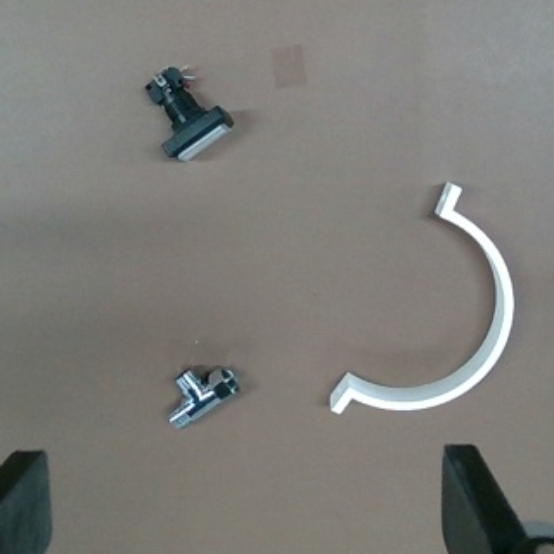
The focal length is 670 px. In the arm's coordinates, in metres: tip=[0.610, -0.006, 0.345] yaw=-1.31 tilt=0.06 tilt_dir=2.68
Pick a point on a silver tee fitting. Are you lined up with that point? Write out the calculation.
Silver tee fitting: at (201, 395)
Where the gripper would land: (296, 229)
Error right in the picture ≈ -0.075 m
Error up in the picture ≈ -0.126 m
Picture right, in the arm's axes = (cos(yaw), sin(yaw)) = (cos(-1.31), sin(-1.31)) = (0.258, -0.966)
Picture up, in the arm's axes = (-sin(yaw), cos(yaw)) = (0.966, 0.258)
Move = error right × picture right + error up × picture up = -0.075 × (0.258, -0.966) + (-0.126) × (0.966, 0.258) = (-0.141, 0.040) m
New position = tip + move = (0.610, -0.006) + (-0.141, 0.040) = (0.469, 0.034) m
Length of the move = √((-0.141)² + 0.040²) = 0.147 m
Lined up (within 0.02 m)? 0.147 ≥ 0.02, so no
